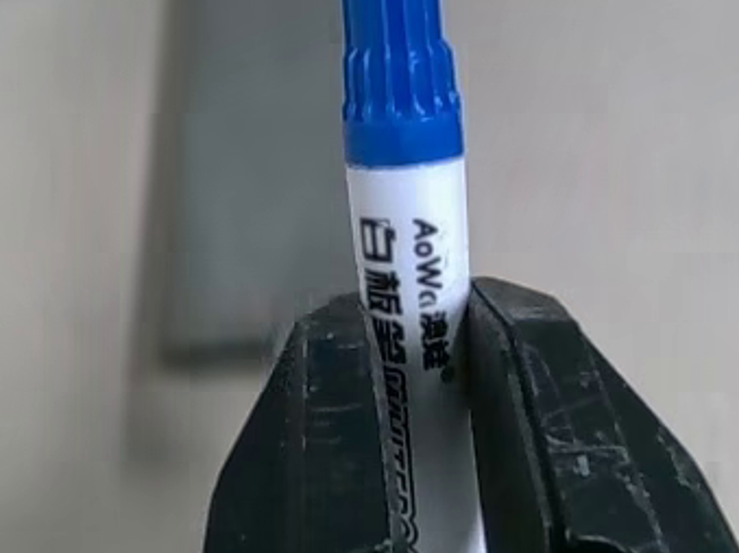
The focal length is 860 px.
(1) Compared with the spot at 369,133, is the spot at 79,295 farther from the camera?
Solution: yes
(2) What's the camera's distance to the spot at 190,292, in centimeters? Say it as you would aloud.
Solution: twenty-one centimetres
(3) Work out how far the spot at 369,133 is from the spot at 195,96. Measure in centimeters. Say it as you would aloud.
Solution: fifteen centimetres
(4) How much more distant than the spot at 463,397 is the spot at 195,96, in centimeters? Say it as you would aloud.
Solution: thirteen centimetres
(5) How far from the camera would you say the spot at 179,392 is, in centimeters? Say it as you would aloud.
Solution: twenty centimetres
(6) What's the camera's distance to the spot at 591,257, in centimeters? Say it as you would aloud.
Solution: twenty-one centimetres
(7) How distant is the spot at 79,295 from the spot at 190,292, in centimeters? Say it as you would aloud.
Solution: three centimetres
